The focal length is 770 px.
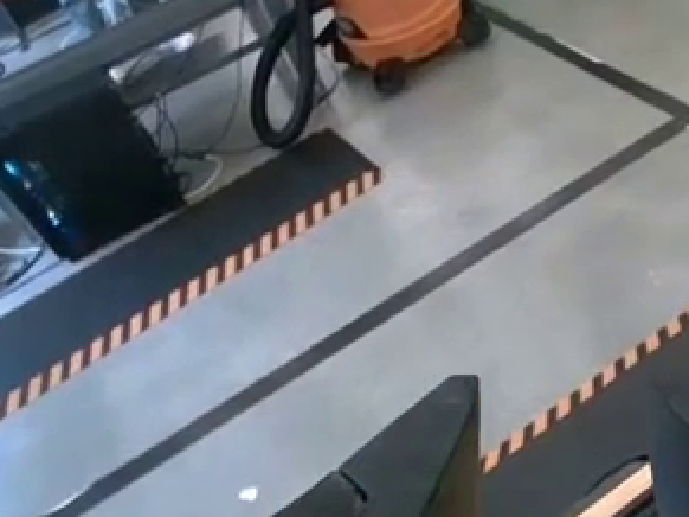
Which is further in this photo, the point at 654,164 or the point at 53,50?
the point at 53,50

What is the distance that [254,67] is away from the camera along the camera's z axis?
10.477 feet

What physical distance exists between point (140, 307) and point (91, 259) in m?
0.440

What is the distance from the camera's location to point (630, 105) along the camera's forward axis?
95.42 inches

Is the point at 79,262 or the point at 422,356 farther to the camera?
the point at 79,262

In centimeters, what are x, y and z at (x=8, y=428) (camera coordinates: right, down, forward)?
(-93.2, 48.4, 239.4)

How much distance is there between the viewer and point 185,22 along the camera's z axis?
115.88 inches

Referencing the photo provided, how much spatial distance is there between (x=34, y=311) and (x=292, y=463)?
1329 millimetres

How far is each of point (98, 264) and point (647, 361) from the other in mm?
1966

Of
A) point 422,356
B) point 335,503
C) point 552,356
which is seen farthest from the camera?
point 422,356

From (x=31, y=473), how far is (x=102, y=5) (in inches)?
63.16

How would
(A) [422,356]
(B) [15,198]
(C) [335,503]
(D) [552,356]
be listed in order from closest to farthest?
(C) [335,503]
(D) [552,356]
(A) [422,356]
(B) [15,198]

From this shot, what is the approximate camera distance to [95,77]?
2775 millimetres

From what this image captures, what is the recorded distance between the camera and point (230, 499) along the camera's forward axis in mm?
1863

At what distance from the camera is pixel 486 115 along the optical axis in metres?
2.689

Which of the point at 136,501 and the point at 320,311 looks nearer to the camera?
the point at 136,501

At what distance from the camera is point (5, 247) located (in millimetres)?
3120

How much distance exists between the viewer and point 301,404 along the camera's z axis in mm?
1999

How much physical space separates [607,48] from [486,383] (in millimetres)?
1552

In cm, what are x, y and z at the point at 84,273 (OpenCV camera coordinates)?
(-86.7, 5.6, 285.7)

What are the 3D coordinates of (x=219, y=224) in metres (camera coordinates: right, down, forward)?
(-0.414, -0.116, 2.789)

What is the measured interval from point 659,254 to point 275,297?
1125 mm

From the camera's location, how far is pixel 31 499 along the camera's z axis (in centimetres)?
213.9
